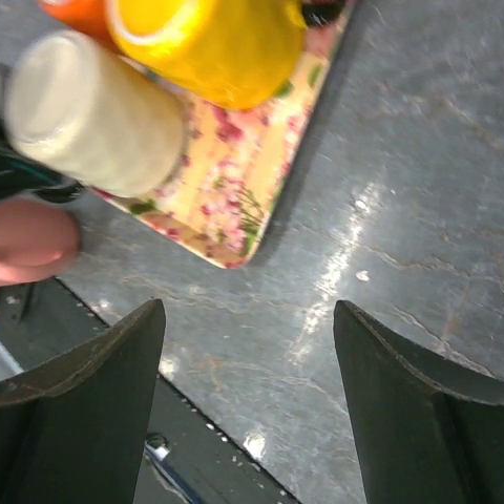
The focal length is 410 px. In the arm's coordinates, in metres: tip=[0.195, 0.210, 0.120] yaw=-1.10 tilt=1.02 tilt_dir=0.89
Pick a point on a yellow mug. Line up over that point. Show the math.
Yellow mug: at (231, 51)
Going straight down, the gripper lands at: (355, 290)
Error right in the image ≈ -0.045 m
Error up in the image ≈ 0.130 m
Image right, in the arm's axes = (cos(yaw), sin(yaw)) = (cos(-1.10), sin(-1.10)) = (0.454, -0.891)
Image up, in the arm's axes = (-sin(yaw), cos(yaw)) = (0.891, 0.454)
Move = error right · image right + error up · image up = -0.045 · (0.454, -0.891) + 0.130 · (0.891, 0.454) = (0.095, 0.099) m
New position = tip + move = (0.195, 0.210) + (0.095, 0.099) = (0.290, 0.309) m
Length of the move = √(0.095² + 0.099²) = 0.137 m
Lined up already (within 0.02 m)? 0.137 ≥ 0.02, so no
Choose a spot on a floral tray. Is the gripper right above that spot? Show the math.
Floral tray: at (215, 205)
Going straight down, the gripper lands at: (355, 290)
Error right in the image ≈ -0.101 m
Error up in the image ≈ 0.058 m
Image right, in the arm's axes = (cos(yaw), sin(yaw)) = (cos(-1.10), sin(-1.10)) = (0.454, -0.891)
Image up, in the arm's axes = (-sin(yaw), cos(yaw)) = (0.891, 0.454)
Move = error right · image right + error up · image up = -0.101 · (0.454, -0.891) + 0.058 · (0.891, 0.454) = (0.006, 0.116) m
New position = tip + move = (0.195, 0.210) + (0.006, 0.116) = (0.201, 0.326) m
Length of the move = √(0.006² + 0.116²) = 0.116 m
Lined up (within 0.02 m)? 0.116 ≥ 0.02, so no
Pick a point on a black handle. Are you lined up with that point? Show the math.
Black handle: at (315, 16)
Going straight down, the gripper lands at: (355, 290)
Error right in the image ≈ -0.014 m
Error up in the image ≈ 0.158 m
Image right, in the arm's axes = (cos(yaw), sin(yaw)) = (cos(-1.10), sin(-1.10)) = (0.454, -0.891)
Image up, in the arm's axes = (-sin(yaw), cos(yaw)) = (0.891, 0.454)
Move = error right · image right + error up · image up = -0.014 · (0.454, -0.891) + 0.158 · (0.891, 0.454) = (0.134, 0.084) m
New position = tip + move = (0.195, 0.210) + (0.134, 0.084) = (0.329, 0.294) m
Length of the move = √(0.134² + 0.084²) = 0.158 m
Lined up (within 0.02 m)? 0.158 ≥ 0.02, so no
